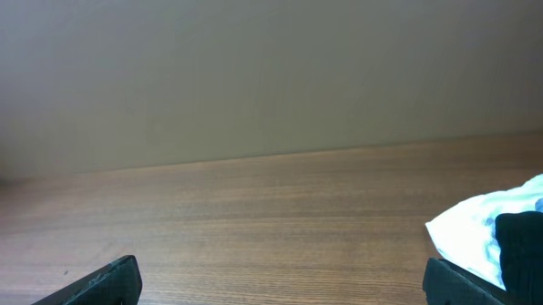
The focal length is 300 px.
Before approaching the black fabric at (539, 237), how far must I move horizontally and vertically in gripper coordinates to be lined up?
The gripper should go 24.1 centimetres right and 11.1 centimetres down.
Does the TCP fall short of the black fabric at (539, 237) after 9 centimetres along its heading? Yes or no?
Yes.
